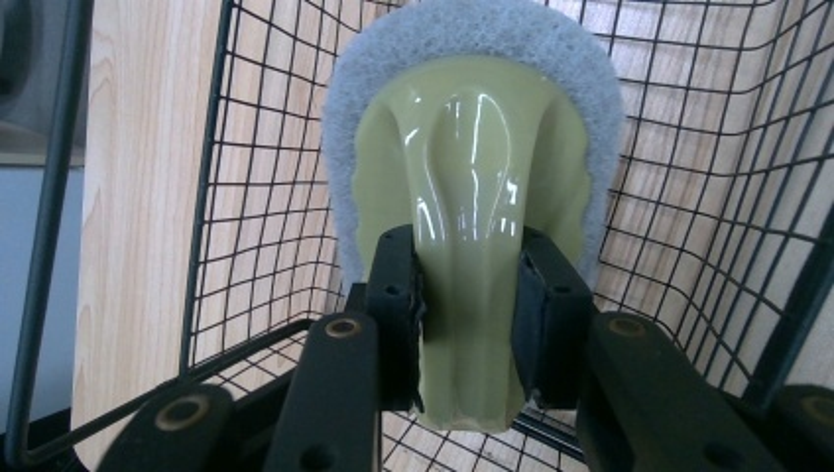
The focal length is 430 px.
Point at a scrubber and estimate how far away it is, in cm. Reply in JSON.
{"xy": [473, 115], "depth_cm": 8.7}
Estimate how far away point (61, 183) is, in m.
0.085
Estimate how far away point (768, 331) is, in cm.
14.4
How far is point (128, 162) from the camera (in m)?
0.267
